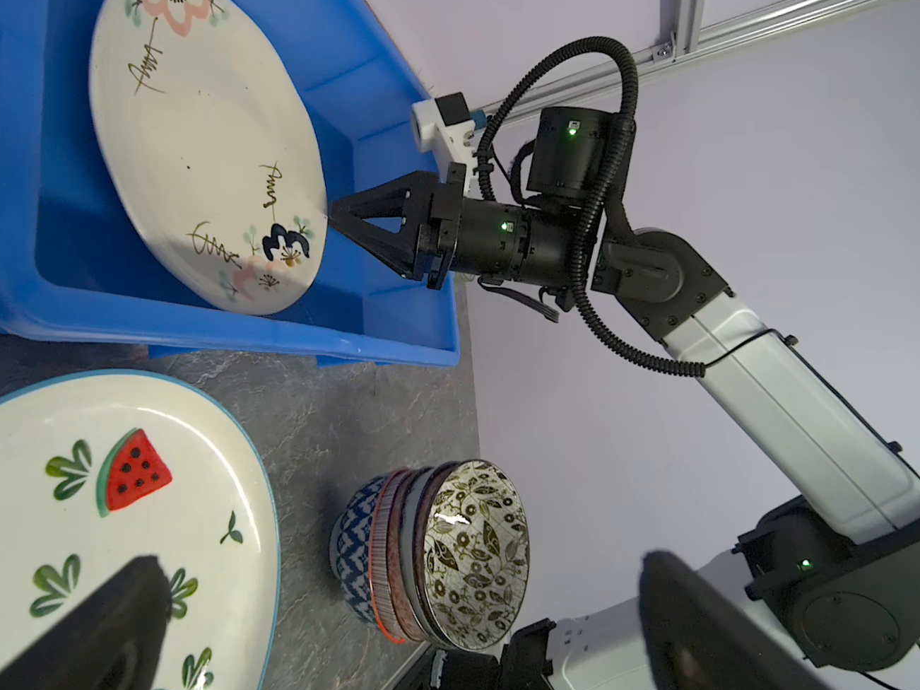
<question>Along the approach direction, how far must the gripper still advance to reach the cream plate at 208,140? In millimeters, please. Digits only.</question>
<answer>262</answer>
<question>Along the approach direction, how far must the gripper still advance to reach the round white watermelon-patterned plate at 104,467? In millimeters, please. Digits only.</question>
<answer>98</answer>
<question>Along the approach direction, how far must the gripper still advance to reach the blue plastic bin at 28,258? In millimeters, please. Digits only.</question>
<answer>60</answer>
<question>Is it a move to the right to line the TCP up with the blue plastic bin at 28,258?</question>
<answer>no</answer>
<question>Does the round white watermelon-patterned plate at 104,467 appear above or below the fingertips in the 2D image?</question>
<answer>above</answer>
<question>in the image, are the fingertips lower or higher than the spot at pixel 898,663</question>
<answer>higher</answer>
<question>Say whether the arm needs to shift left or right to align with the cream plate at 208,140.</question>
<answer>left</answer>
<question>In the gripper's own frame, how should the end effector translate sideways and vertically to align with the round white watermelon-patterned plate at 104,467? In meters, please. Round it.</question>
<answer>left 0.12; down 0.06</answer>
